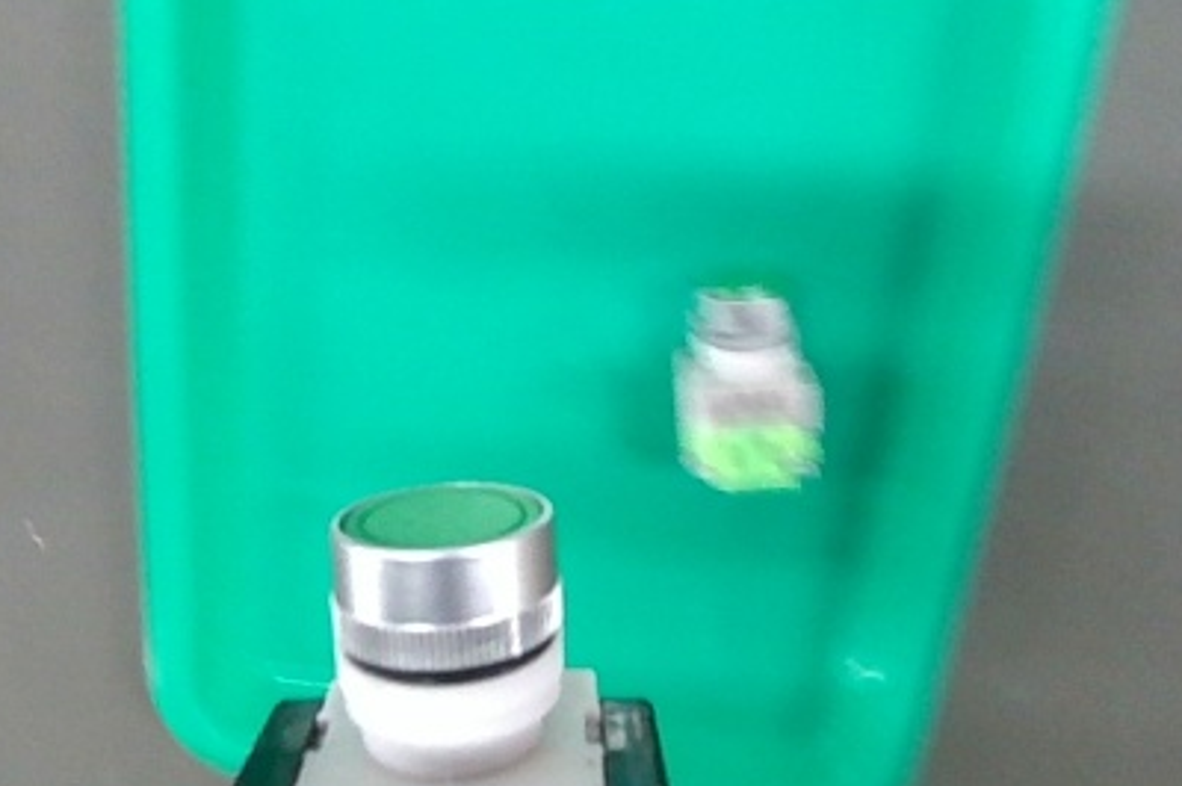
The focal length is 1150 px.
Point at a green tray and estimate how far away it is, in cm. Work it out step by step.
Position in the image: (518, 51)
Endpoints: (132, 248), (1032, 333)
Apparent span = √((1032 − 132)² + (333 − 248)²) = 904 px
True span ≈ 26.3 cm
Distance = focal length × true span ÷ apparent span = 1150 × 26.3 ÷ 904 = 33.5 cm
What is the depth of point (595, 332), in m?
0.37
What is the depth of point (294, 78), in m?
0.34
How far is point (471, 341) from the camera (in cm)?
36.9
